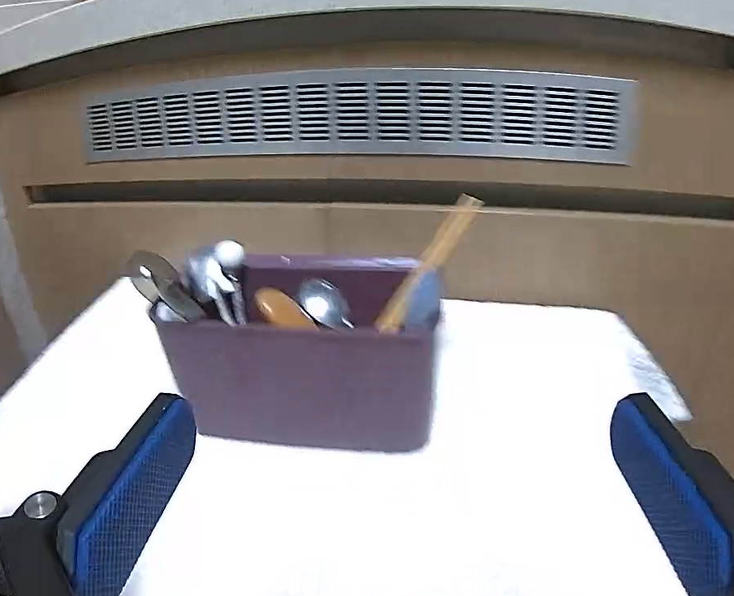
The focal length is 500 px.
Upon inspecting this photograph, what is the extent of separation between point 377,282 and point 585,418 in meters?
0.19

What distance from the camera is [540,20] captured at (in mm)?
360

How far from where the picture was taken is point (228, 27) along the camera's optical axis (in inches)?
16.28

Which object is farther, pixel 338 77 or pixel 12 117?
pixel 12 117

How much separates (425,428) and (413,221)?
0.22m

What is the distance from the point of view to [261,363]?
30.4 cm

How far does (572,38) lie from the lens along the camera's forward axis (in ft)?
1.19

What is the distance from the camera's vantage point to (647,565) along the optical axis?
0.23 meters

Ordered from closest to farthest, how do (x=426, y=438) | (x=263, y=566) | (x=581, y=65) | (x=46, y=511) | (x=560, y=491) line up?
(x=46, y=511) → (x=263, y=566) → (x=560, y=491) → (x=426, y=438) → (x=581, y=65)

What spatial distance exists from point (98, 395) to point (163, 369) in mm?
66

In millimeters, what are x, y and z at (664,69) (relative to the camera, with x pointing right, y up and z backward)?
(264, 199, -353)

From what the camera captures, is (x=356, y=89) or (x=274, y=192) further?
(x=274, y=192)

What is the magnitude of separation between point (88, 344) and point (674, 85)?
0.61 meters

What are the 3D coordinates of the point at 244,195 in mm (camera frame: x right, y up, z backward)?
(-131, 107, -513)

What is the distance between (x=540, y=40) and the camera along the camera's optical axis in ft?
1.21

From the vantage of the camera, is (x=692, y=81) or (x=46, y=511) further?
(x=692, y=81)

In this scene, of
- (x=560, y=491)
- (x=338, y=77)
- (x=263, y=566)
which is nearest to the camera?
(x=263, y=566)

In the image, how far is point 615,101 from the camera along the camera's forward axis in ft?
1.24

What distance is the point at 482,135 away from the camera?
421 mm

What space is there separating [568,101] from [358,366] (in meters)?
0.29

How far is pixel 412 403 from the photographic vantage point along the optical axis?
1.016ft

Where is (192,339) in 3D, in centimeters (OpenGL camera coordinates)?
(-11.0, -2.7, -30.2)

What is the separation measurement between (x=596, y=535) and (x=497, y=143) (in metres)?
0.33
